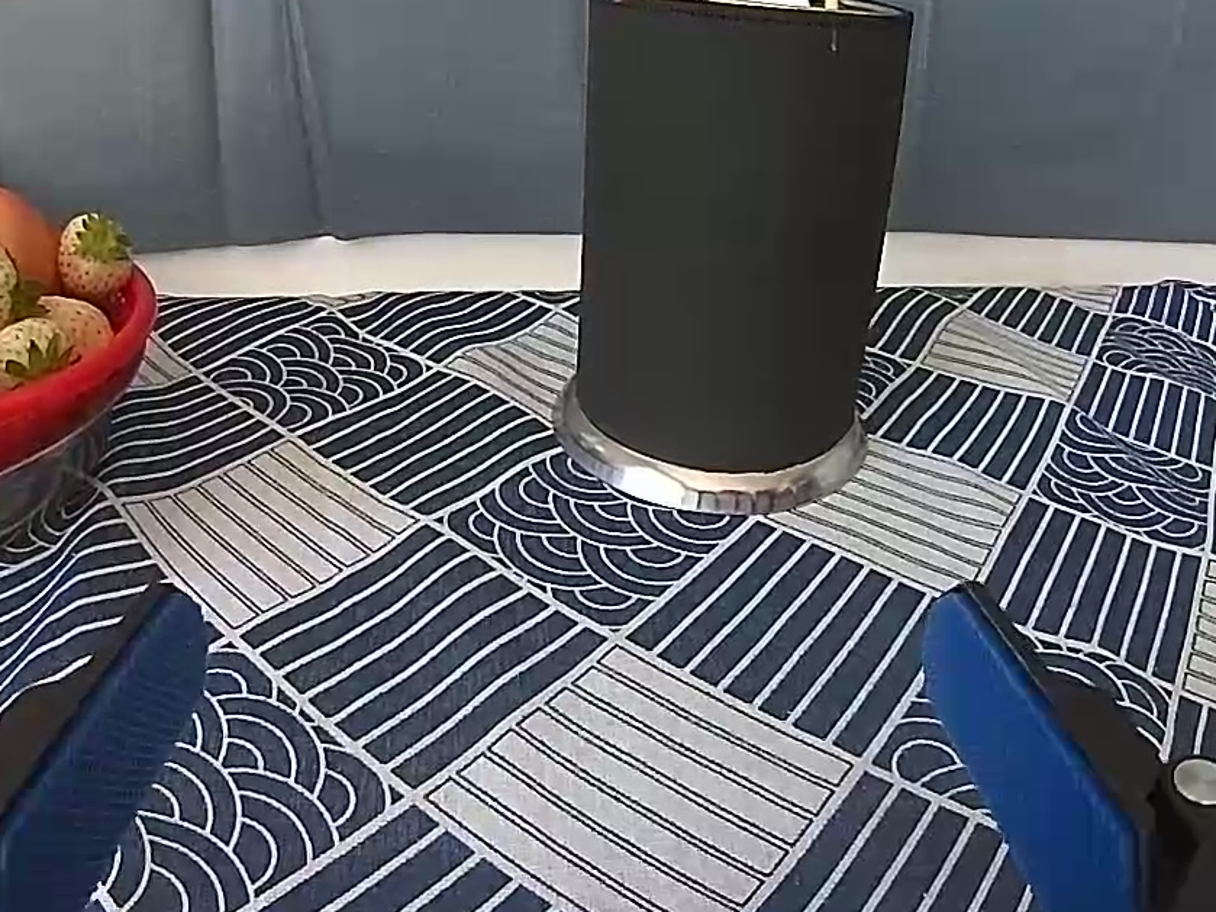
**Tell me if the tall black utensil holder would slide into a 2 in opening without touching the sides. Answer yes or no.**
No.

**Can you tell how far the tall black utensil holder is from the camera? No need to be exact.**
10 in.

